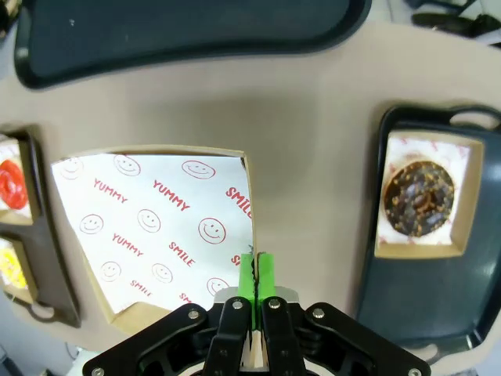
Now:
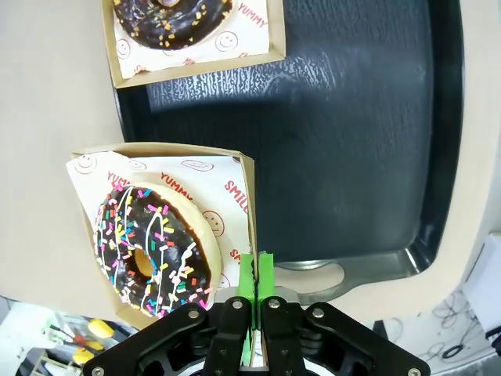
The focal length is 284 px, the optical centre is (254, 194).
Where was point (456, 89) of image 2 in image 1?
out of view
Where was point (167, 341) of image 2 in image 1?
on the gripper
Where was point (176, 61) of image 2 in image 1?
[404, 239]
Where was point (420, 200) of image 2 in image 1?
[484, 307]
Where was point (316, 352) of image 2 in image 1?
on the gripper
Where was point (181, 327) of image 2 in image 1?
on the gripper
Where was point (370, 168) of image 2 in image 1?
[468, 293]
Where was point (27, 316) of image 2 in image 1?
hidden
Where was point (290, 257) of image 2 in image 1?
[412, 341]
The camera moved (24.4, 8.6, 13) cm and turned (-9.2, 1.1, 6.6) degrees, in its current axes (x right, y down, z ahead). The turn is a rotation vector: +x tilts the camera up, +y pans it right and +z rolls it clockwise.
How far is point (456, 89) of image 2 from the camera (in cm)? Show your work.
Match in image 1: out of view, so can't triangulate
Depth by eye ≈ 18.2 cm
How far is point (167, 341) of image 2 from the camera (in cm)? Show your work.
Match in image 1: it moves with the camera, so can't triangulate
Depth by eye ≈ 8.3 cm
